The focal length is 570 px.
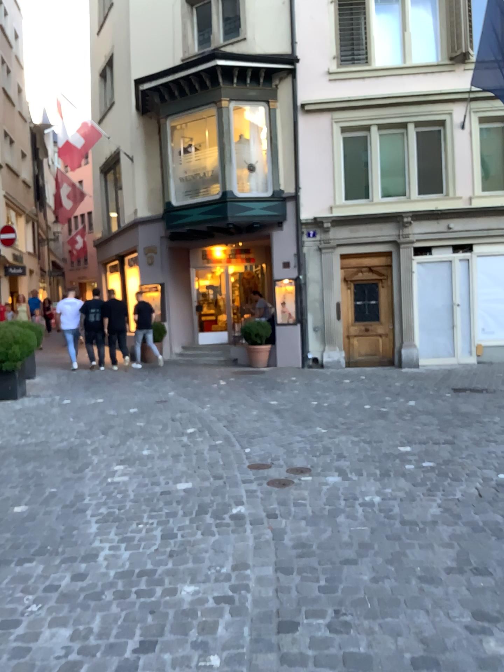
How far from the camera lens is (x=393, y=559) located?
273 centimetres

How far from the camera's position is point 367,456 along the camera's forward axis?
15.1ft

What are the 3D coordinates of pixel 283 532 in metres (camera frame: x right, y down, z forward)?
(0.18, 1.13, 3.12)

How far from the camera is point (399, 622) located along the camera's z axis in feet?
7.19

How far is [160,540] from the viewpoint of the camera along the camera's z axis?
307 cm

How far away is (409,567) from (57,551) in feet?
5.86

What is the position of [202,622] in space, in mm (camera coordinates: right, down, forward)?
(-195, 1171, 2256)

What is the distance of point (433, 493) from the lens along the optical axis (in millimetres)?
3654

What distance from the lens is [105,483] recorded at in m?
4.12

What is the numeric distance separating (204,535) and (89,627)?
3.18 ft

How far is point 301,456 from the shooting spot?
184 inches

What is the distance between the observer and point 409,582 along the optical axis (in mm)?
2494

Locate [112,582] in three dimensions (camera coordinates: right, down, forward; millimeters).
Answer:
(-634, 1168, 2598)

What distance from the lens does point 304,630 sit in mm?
2176
